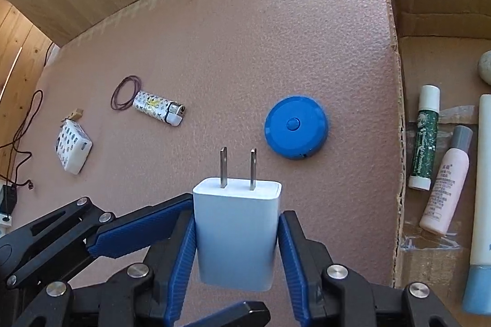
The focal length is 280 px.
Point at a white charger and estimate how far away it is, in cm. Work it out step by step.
Pixel: (236, 213)
Edge pixels: (194, 214), (277, 222)
Apparent size = √((277 − 194)² + (222 − 214)²) = 83 px
True size ≈ 3.5 cm
Depth = focal length × true size ÷ apparent size = 280 × 3.5 ÷ 83 = 11.8 cm
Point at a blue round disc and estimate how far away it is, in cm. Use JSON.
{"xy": [296, 125], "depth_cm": 20.7}
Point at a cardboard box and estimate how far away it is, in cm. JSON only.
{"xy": [444, 20], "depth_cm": 15.6}
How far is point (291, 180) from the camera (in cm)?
21.1
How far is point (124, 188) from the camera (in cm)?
29.9
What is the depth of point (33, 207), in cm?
42.2
